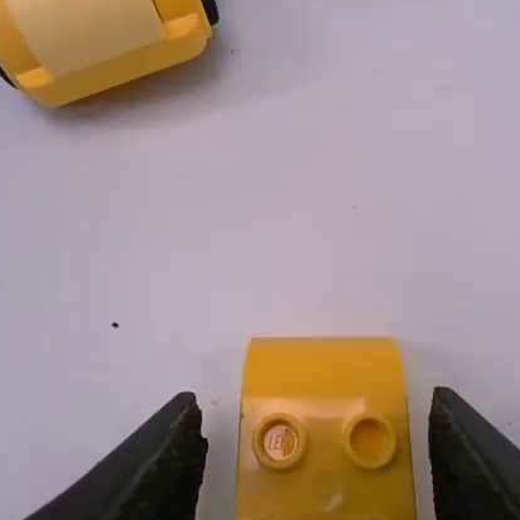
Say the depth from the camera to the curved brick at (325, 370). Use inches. Depth: 4 in.
